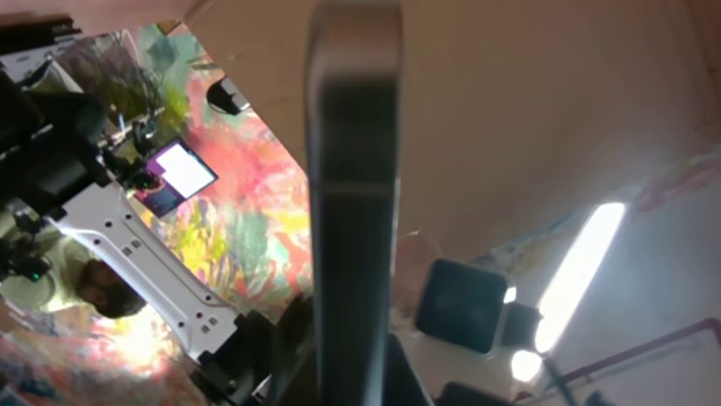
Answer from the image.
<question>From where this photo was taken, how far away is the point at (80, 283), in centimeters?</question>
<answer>167.1 centimeters</answer>
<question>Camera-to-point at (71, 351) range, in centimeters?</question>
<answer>285.9 centimeters</answer>
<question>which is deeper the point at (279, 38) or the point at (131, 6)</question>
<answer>The point at (279, 38)</answer>
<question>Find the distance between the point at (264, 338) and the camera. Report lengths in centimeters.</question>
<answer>44.7 centimeters</answer>
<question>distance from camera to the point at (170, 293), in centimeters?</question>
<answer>42.0 centimeters</answer>
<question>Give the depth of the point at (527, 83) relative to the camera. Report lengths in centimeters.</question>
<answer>85.2 centimeters</answer>
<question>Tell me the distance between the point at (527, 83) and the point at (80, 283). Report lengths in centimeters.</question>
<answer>170.8 centimeters</answer>
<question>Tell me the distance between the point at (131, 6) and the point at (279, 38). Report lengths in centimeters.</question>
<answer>31.3 centimeters</answer>
